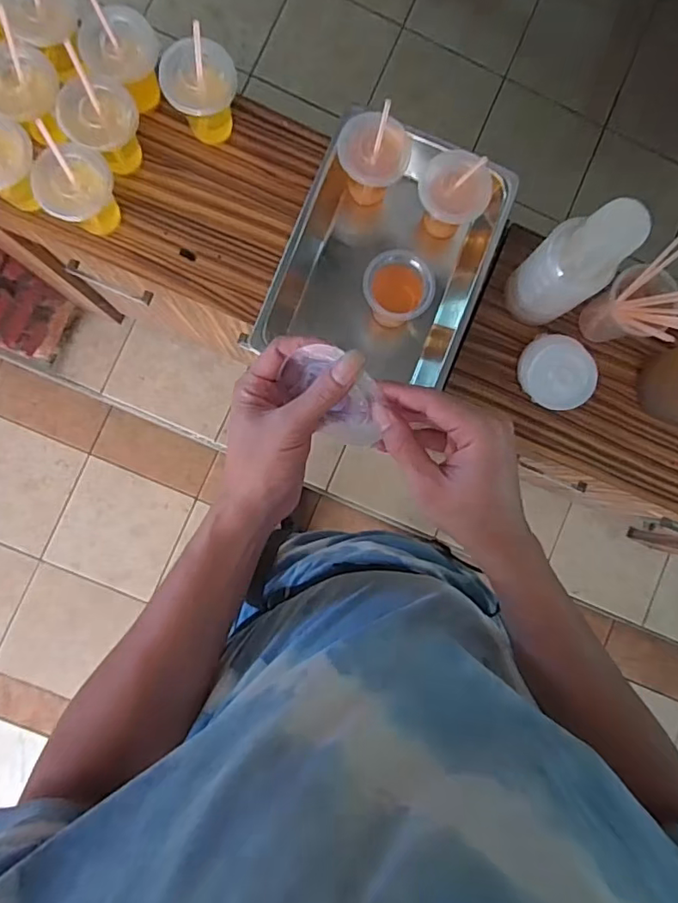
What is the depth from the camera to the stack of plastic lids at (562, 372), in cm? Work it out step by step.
Opposite edges: (516, 372), (598, 372)
Real span across the line of sight ≈ 11.4 cm
Apparent span = 598 - 516 = 82 px
Focal length ≈ 530 px
Distance from the camera = focal length * real span / apparent span = 530 * 11.4 / 82 = 73.7 cm
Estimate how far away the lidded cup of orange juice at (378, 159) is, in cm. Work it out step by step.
Opposite edges: (346, 121), (383, 199)
Real span across the line of sight ≈ 11.1 cm
Apparent span = sqrt((383 - 346)^2 + (199 - 121)^2) = 86 px
Distance from the camera = focal length * real span / apparent span = 530 * 11.1 / 86 = 68.4 cm
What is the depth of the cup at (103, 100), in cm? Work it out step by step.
Opposite edges: (66, 41), (134, 173)
Real span across the line of sight ≈ 18.1 cm
Apparent span = sqrt((134 - 66)^2 + (173 - 41)^2) = 148 px
Distance from the camera = focal length * real span / apparent span = 530 * 18.1 / 148 = 64.8 cm
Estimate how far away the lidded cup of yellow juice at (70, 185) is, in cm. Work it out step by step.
Opposite edges: (37, 121), (115, 231)
Real span across the line of sight ≈ 16.4 cm
Apparent span = sqrt((115 - 37)^2 + (231 - 121)^2) = 135 px
Distance from the camera = focal length * real span / apparent span = 530 * 16.4 / 135 = 64.4 cm
